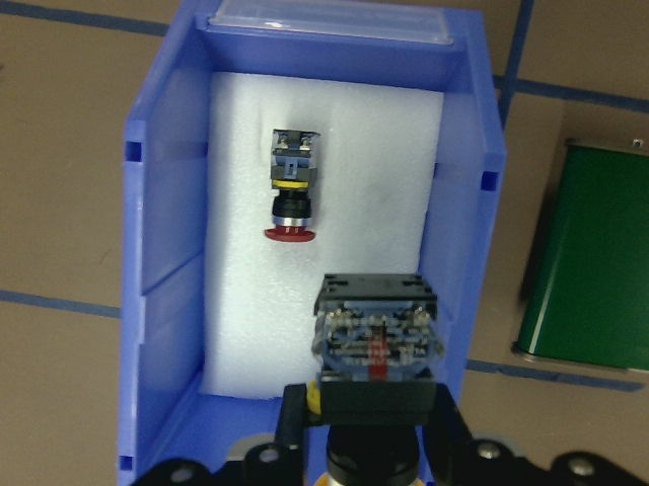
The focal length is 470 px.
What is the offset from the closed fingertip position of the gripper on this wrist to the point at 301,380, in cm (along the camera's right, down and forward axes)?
(-3.4, 5.4, 22.7)

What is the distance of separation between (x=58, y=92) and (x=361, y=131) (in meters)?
0.245

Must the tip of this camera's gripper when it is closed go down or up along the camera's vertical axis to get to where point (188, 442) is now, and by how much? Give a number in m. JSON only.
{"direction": "down", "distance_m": 0.086}

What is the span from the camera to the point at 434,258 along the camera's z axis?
0.324m

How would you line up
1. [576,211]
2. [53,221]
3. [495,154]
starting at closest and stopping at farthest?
[495,154] → [576,211] → [53,221]

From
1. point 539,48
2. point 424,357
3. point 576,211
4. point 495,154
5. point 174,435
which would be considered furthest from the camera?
point 539,48

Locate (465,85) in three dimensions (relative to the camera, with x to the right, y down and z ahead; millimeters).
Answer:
(86, -99, 290)

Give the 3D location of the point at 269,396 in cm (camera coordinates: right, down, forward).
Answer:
(-4.8, 12.6, 39.1)

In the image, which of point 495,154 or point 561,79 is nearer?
point 495,154

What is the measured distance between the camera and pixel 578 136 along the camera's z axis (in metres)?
0.377

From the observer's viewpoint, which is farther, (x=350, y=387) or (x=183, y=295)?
(x=183, y=295)

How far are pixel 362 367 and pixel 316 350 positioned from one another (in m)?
0.015

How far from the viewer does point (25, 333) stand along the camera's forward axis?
420 millimetres

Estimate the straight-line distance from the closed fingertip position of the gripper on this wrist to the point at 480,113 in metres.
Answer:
0.180

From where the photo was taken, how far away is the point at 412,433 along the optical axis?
14.7cm

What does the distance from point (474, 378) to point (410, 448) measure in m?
0.305

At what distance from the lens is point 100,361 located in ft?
1.391

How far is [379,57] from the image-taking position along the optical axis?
1.038 feet

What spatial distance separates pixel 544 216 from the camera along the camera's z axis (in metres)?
0.389

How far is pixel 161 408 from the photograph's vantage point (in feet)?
1.059

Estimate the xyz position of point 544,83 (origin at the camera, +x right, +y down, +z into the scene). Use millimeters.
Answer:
(170, -127, 369)

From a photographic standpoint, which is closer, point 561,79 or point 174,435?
point 174,435

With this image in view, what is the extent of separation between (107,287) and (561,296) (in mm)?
364

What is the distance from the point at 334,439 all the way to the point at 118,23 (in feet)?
1.177

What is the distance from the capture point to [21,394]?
1.419ft

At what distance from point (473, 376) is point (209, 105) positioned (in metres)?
0.320

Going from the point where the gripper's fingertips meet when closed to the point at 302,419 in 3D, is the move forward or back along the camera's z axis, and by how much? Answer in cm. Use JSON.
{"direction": "back", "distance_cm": 2.6}
